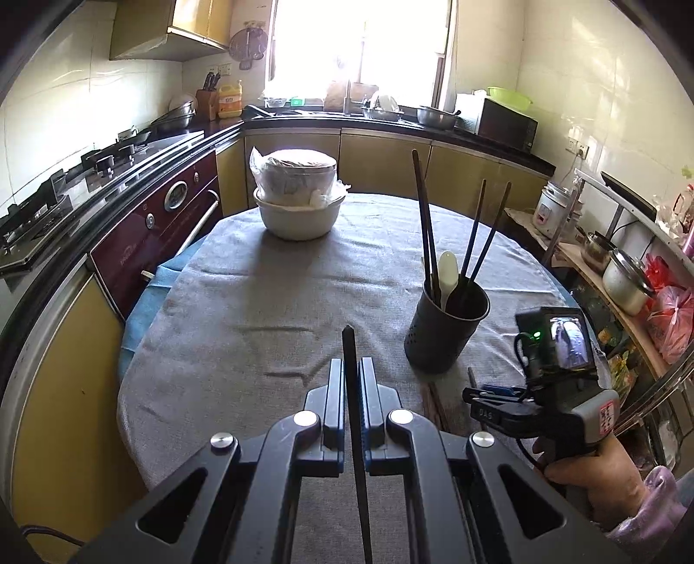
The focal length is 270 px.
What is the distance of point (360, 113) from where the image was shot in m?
1.245

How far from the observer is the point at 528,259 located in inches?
22.36

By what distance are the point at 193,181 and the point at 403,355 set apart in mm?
641

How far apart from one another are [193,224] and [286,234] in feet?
1.001

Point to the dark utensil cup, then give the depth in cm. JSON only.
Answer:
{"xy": [447, 330], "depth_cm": 26.4}

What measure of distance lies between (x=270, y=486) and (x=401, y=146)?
4.204 ft

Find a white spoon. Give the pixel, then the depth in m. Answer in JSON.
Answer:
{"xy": [448, 271], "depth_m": 0.295}

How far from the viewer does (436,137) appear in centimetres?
103.4

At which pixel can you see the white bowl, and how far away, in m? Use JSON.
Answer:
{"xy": [298, 219], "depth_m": 0.457}

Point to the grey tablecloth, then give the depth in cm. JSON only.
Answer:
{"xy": [243, 295], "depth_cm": 38.7}

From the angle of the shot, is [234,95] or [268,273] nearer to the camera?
[268,273]

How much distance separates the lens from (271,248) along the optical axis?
48.5 cm

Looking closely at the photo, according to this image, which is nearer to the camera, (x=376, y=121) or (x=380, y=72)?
(x=376, y=121)

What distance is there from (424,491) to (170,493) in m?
0.065

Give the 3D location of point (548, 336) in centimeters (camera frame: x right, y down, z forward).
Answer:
(15.2, 2.9, 15.7)

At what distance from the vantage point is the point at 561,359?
145 millimetres

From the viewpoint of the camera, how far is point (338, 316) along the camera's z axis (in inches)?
14.75

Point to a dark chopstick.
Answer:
(352, 391)

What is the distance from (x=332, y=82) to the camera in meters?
1.203

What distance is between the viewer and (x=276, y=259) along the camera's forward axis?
0.459 meters

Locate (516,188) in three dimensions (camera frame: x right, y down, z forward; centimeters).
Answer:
(96.9, -62.8, 120.2)

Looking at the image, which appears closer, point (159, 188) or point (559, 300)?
point (159, 188)
